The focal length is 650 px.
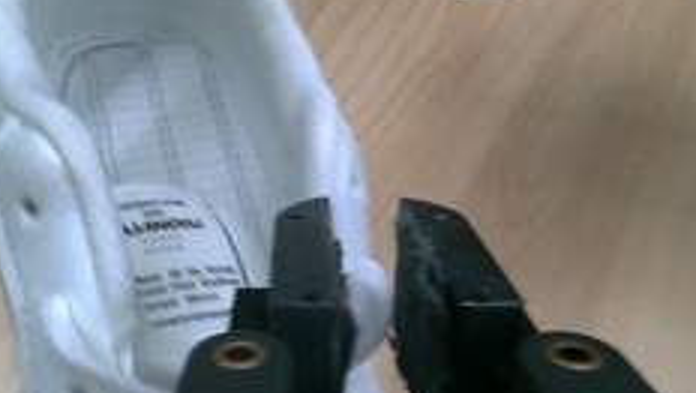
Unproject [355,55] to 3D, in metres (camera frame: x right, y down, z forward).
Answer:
(0.002, -0.059, 0.282)

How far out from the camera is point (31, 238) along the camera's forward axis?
12.6 cm

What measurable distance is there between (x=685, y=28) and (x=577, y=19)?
2.91 inches

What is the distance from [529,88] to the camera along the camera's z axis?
0.308 metres

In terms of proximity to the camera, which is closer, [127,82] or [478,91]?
[127,82]

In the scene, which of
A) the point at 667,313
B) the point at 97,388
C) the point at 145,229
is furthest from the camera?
the point at 667,313

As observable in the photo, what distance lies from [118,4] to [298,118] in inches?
2.62

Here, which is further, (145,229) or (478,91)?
(478,91)

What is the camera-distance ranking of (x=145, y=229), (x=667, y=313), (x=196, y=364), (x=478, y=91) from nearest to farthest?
(x=196, y=364), (x=145, y=229), (x=667, y=313), (x=478, y=91)

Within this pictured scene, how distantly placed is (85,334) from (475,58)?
233 mm

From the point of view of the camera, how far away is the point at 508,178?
0.905ft

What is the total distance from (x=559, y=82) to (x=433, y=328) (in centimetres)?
25.5

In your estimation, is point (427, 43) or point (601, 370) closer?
point (601, 370)

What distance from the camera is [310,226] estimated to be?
10.1 cm

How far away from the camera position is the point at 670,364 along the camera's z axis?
0.255 metres

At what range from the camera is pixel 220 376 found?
2.66 inches

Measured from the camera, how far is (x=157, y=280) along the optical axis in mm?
138

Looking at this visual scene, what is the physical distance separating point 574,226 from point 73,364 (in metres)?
0.214

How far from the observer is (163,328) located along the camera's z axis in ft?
0.422

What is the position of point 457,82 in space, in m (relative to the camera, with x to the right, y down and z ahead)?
(0.047, -0.049, 0.294)

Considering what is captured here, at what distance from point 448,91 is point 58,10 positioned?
0.167 metres

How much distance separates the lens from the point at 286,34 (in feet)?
0.564

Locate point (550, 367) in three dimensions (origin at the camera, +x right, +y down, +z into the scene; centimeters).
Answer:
(2.2, 1.9, 7.2)
